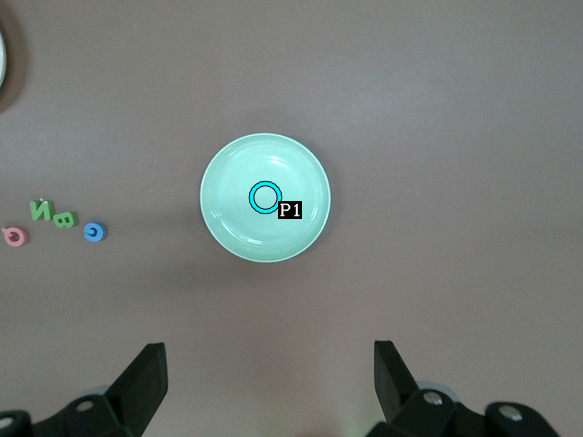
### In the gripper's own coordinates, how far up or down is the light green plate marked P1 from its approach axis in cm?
up 5

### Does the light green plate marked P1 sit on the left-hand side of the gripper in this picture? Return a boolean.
True

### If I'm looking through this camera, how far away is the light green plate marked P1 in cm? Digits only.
56

